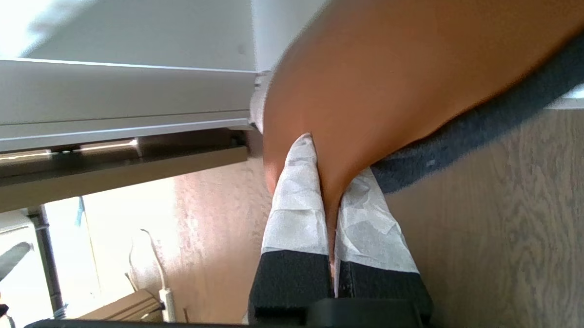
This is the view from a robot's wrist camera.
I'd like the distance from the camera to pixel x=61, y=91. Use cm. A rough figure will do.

47 cm.

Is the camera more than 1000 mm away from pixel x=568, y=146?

No.

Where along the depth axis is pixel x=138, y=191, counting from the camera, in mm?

1465 mm.

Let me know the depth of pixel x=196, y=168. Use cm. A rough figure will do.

77 cm.

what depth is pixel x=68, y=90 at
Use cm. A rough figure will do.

47 cm.

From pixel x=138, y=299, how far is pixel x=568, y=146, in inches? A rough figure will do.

66 in.

